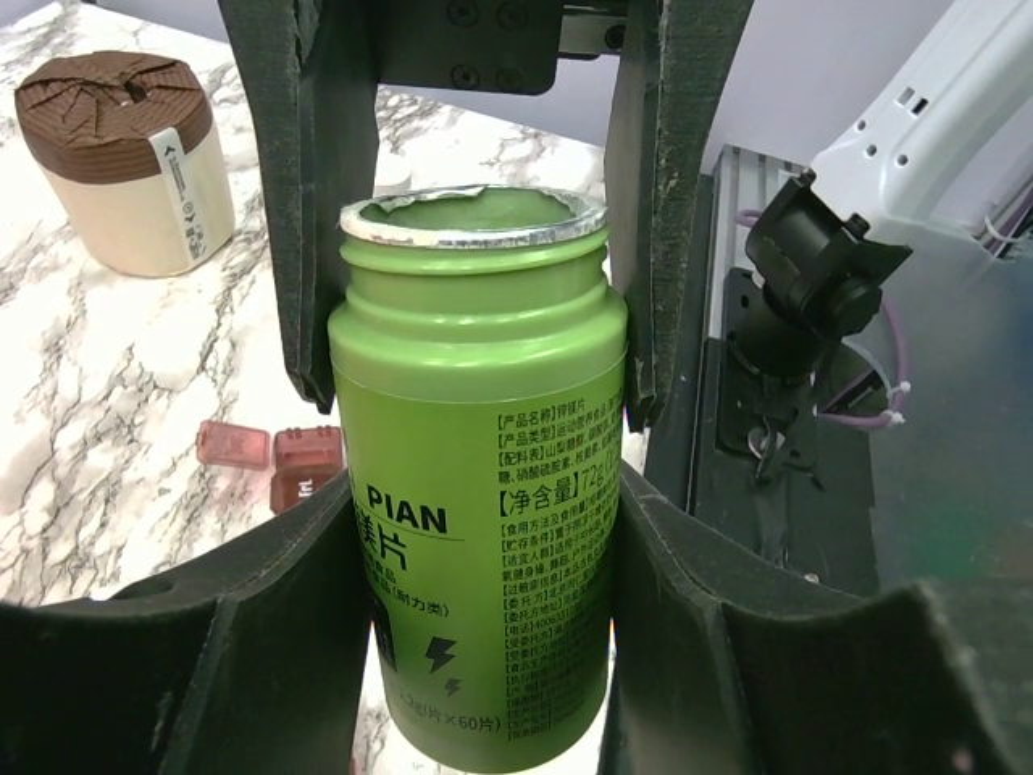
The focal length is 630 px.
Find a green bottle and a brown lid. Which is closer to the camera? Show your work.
Green bottle: at (478, 331), depth ~ 8.3 cm
Brown lid: at (91, 108), depth ~ 38.5 cm
Comparison: 8.3 < 38.5
Closer: green bottle
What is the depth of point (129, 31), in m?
0.661
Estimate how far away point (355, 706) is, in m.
0.119
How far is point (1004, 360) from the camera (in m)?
0.547
